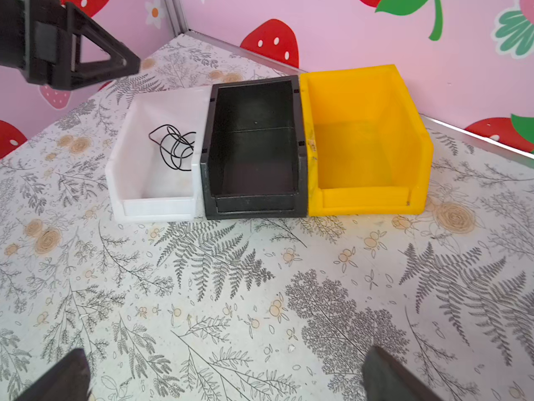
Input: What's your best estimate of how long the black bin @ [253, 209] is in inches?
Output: 7.2 in.
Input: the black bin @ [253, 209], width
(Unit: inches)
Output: 4.7 in.
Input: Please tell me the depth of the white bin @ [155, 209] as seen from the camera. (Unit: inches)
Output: 13.9 in.
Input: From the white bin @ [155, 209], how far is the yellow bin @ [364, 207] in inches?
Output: 9.6 in.
